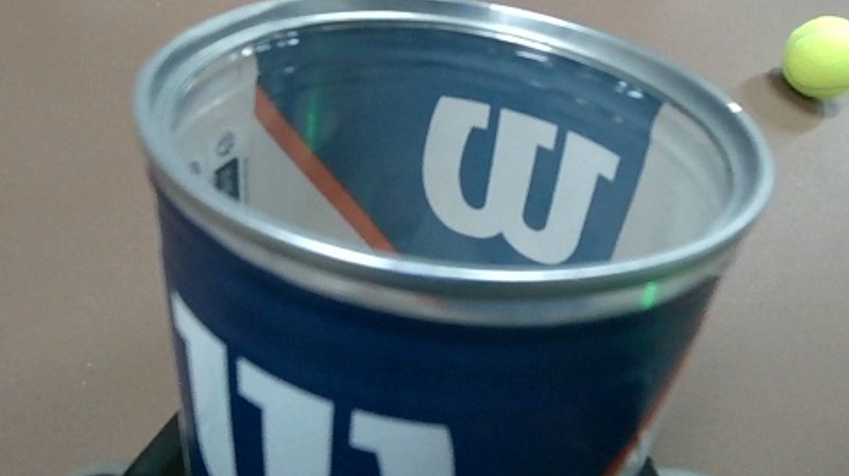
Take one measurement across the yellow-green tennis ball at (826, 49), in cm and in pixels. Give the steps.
Physical span ≈ 6.8 cm
Edge pixels: (826, 16), (826, 97)
Apparent span = 97 - 16 = 81 px
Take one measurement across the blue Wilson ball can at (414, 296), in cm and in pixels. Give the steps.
Physical span ≈ 7.3 cm
Edge pixels: (168, 296), (708, 296)
Apparent span = 708 - 168 = 540 px
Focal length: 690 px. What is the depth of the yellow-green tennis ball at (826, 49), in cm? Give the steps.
Distance from the camera = focal length * physical span / apparent span = 690 * 6.8 / 81 = 57.9 cm
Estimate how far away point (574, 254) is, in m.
0.14
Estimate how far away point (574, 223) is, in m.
0.14
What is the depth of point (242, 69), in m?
0.12
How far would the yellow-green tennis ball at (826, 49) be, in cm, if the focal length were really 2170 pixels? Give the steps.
Distance from the camera = focal length * physical span / apparent span = 2170 * 6.8 / 81 = 182.2 cm
